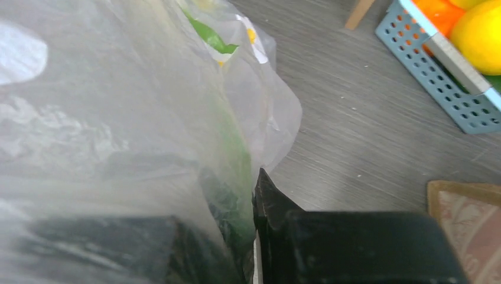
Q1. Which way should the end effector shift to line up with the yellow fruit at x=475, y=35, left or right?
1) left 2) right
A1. 2)

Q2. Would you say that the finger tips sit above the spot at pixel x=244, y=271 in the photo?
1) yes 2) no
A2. 1)

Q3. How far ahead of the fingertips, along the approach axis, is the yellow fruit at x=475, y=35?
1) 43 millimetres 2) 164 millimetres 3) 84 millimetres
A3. 2)

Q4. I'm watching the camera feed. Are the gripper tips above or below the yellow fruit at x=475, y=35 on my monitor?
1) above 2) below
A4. 2)

